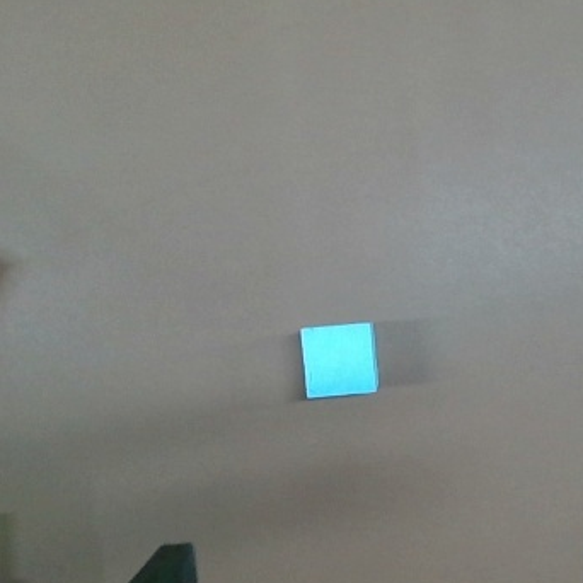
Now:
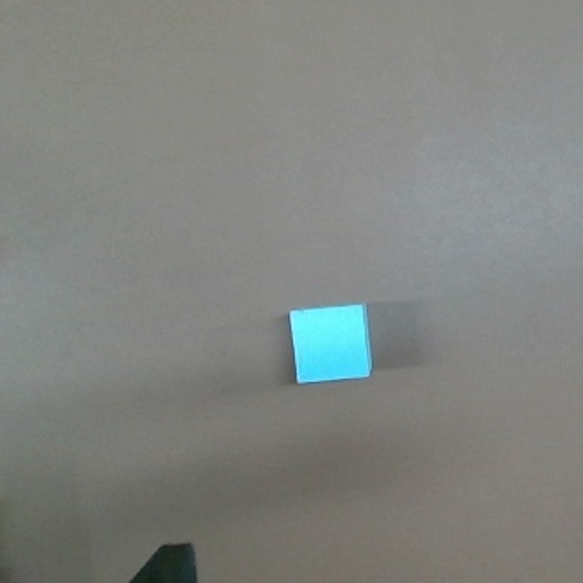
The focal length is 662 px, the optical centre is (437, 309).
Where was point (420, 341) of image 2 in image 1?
[425, 359]
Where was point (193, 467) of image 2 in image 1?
[204, 481]
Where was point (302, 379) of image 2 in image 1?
[311, 394]
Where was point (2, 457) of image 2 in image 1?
[19, 471]
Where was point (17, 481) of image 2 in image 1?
[33, 494]
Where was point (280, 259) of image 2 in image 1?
[291, 280]
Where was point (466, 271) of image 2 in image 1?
[470, 292]
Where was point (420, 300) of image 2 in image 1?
[425, 319]
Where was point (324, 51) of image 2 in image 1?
[335, 82]
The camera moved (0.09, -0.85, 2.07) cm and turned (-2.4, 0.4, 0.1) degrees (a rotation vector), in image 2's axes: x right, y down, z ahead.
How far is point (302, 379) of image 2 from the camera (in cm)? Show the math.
In image 1: (311, 394)
Lens distortion: small
Corrected for the turn = (311, 394) rotated by (2.4, -0.4, -0.1) degrees = (307, 366)
Parallax in y = 366 - 379 = -13 px
Pixels from centre = 366 - 309 = 57 px
Depth = (focal length × move down - pixels from centre × move ahead) / parallax = (662 × (-0.85) - 57 × 2.07) / (-13) = (-562.7 - 117.99) / (-13) = -680.69 / (-13) = 52.4 cm
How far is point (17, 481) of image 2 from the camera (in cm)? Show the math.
In image 1: (33, 494)
Lens distortion: small
Corrected for the turn = (33, 494) rotated by (2.4, -0.4, -0.1) degrees = (31, 466)
Parallax in y = 466 - 481 = -15 px
Pixels from centre = 466 - 309 = 157 px
Depth = (focal length × move down - pixels from centre × move ahead) / parallax = (662 × (-0.85) - 157 × 2.07) / (-15) = (-562.7 - 324.99) / (-15) = -887.69 / (-15) = 59.2 cm
